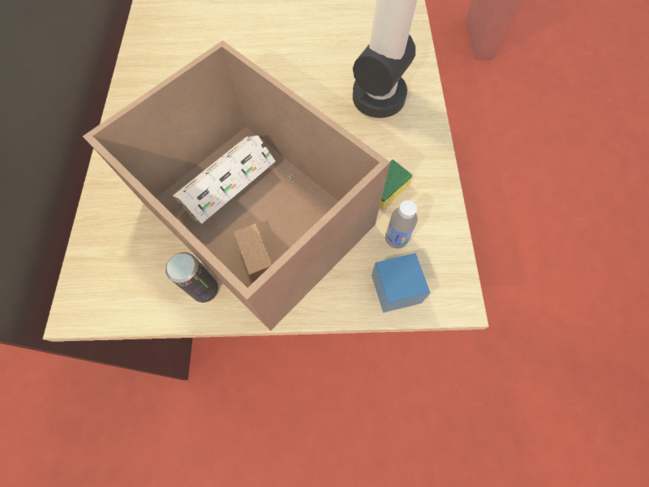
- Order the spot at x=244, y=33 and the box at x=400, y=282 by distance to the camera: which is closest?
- The box at x=400, y=282 is closer to the camera.
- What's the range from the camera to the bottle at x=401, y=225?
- Somewhere near 68.7 cm.
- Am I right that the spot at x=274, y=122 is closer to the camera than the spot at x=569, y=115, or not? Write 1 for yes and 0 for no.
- 1
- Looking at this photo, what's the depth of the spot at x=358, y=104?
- It's about 90.0 cm away.
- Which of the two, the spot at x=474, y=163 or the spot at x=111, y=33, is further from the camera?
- The spot at x=474, y=163 lies farther out.
